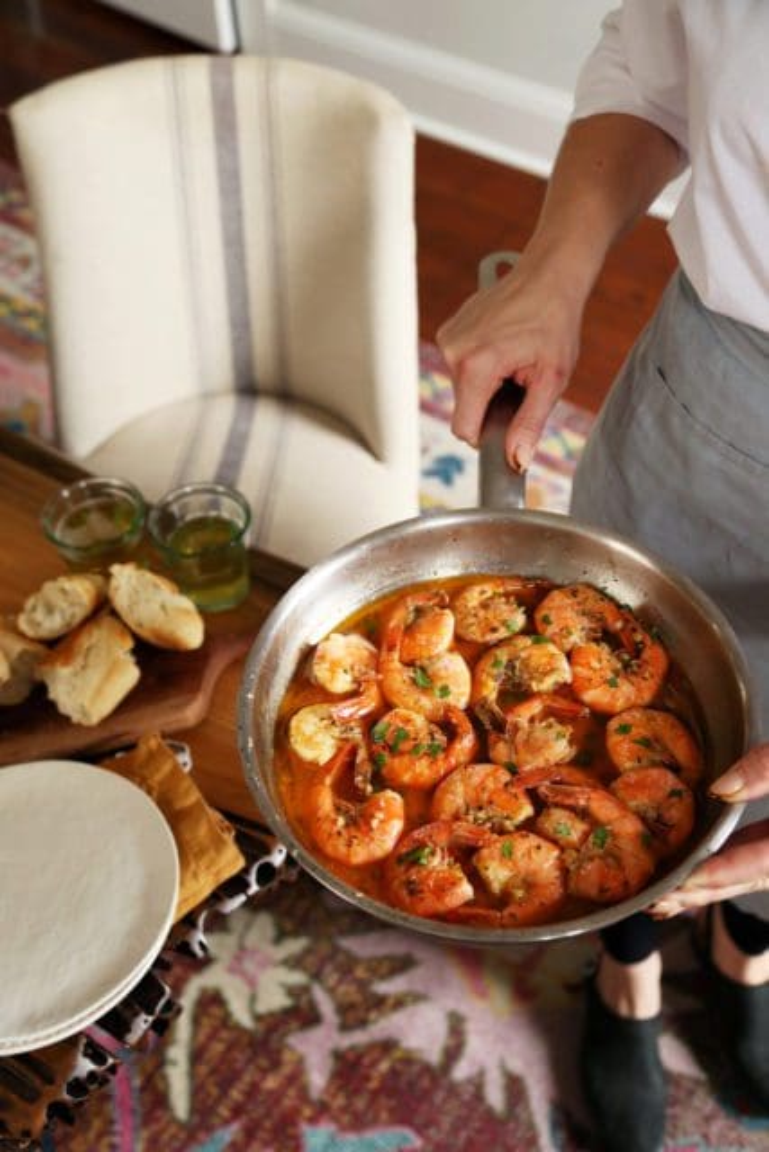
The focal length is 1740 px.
please estimate depth for the baguette slice at (90, 670)
Roughly is fine. 1.17 m
Does point (197, 258) lie farther from the camera than the stainless steel skillet at (497, 557)? Yes
Estimate the real-world distance between point (31, 906) and the shrimp at (604, 845). Roughly is fine. 0.36 m
